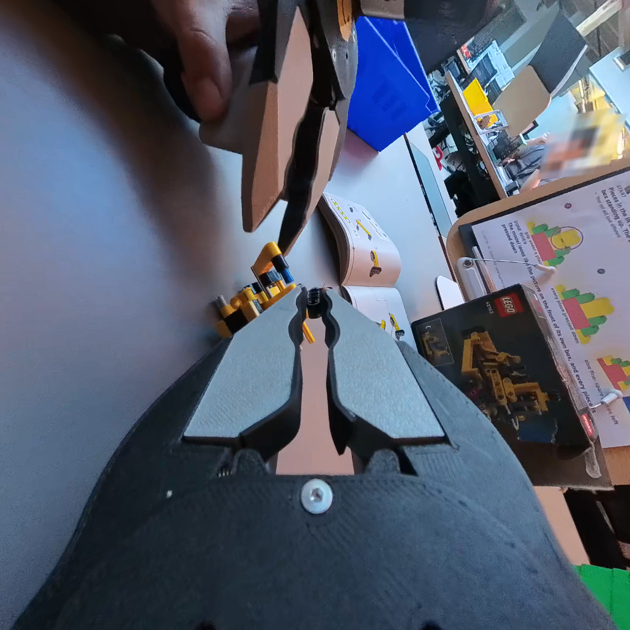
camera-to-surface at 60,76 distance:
0.16 meters
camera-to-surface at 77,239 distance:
0.14 meters
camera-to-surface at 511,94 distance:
1.68 meters
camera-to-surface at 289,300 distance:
0.12 meters
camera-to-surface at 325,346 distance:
0.23 meters
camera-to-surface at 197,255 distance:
0.18 meters
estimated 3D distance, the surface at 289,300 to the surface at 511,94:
2.44 meters
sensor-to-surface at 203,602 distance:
0.04 meters
